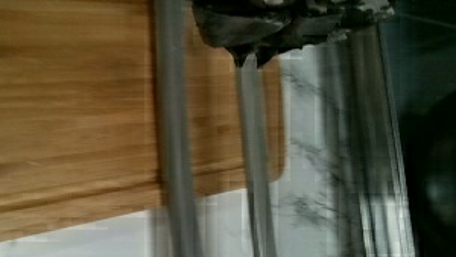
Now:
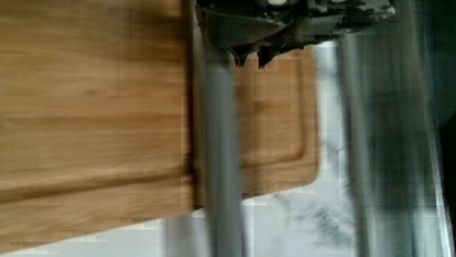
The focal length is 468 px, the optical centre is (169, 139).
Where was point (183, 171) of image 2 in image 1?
[155, 180]
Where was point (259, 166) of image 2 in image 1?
[223, 171]
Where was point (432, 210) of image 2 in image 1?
[391, 197]
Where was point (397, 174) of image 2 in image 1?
[366, 167]
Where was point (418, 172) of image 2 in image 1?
[382, 166]
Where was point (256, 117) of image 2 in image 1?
[219, 137]
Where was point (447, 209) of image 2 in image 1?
[408, 195]
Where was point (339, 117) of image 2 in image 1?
[320, 122]
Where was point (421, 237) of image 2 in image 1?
[386, 219]
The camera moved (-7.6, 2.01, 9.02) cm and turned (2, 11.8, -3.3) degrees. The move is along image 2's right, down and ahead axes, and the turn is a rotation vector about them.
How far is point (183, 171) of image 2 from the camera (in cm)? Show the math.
Match in image 1: (155, 180)
Lens distortion: small
With the camera's turn undone = (155, 180) rotated by (-2, -11.8, 3.3) degrees = (53, 194)
Shift in x = 53 − 183 = -130 px
Pixels from centre = 53 − 169 = -116 px
Depth = (focal length × move right − pixels from centre × move ahead) ÷ shift = (468 × (-7.6) − (-116) × 9.02) ÷ (-130) = (-3556.8 − (-1046.32)) ÷ (-130) = -2510.48 ÷ (-130) = 19.3 cm
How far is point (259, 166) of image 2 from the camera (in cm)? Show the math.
Match in image 1: (223, 171)
Lens distortion: small
With the camera's turn undone = (223, 171) rotated by (-2, -11.8, 3.3) degrees = (124, 188)
Shift in x = 124 − 259 = -135 px
Pixels from centre = 124 − 169 = -45 px
Depth = (focal length × move right − pixels from centre × move ahead) ÷ shift = (468 × (-7.6) − (-45) × 9.02) ÷ (-135) = (-3556.8 − (-405.9)) ÷ (-135) = -3150.9 ÷ (-135) = 23.3 cm
